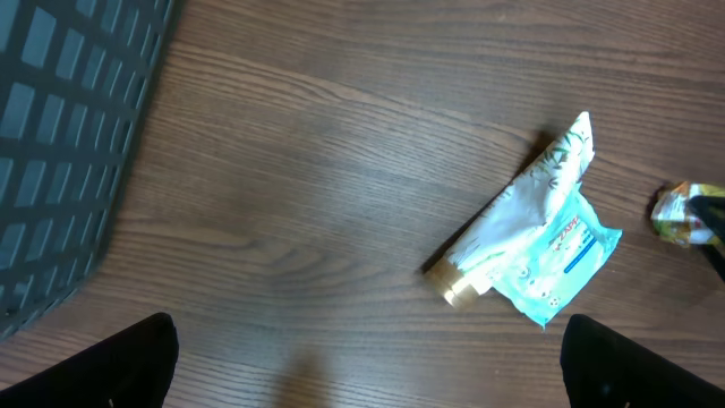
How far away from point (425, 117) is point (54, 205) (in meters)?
0.30

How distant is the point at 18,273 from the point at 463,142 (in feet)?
1.16

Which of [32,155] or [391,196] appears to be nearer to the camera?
[32,155]

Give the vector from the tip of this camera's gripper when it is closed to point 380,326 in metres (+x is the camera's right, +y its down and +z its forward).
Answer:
(0.016, 0.086, 0.267)

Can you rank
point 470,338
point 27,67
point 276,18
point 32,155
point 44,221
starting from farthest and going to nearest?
point 470,338
point 276,18
point 44,221
point 32,155
point 27,67

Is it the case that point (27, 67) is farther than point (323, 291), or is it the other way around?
point (323, 291)

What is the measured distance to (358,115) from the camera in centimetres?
35.2

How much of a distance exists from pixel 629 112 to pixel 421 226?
9.79 inches

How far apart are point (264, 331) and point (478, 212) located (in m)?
0.24

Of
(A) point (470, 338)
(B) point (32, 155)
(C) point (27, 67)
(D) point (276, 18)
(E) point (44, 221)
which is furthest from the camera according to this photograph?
(A) point (470, 338)

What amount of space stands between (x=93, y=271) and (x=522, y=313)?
0.41 metres

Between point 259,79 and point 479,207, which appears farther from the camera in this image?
point 479,207

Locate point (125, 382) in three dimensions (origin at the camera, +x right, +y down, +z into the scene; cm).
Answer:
(-5.0, 3.7, 7.6)

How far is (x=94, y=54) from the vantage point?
0.741 ft

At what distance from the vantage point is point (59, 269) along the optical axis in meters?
0.26

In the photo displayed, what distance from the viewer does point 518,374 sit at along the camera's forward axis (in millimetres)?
379

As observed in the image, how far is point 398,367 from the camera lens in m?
0.37

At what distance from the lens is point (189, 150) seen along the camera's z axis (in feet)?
1.11

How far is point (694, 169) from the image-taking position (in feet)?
1.27

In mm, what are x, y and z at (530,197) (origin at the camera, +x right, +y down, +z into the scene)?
(154, -7, 340)

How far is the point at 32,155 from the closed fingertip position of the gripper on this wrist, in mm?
216

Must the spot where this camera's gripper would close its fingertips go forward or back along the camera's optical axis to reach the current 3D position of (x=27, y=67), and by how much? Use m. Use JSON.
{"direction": "forward", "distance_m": 0.082}

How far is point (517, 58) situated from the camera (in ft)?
1.20

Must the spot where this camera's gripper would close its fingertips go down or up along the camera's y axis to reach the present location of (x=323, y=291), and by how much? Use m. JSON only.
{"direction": "down", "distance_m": 0.050}

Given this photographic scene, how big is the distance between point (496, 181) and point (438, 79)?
0.12 metres

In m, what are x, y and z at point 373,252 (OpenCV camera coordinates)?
(0.009, 0.046, 0.359)

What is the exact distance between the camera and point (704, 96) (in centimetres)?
38.6
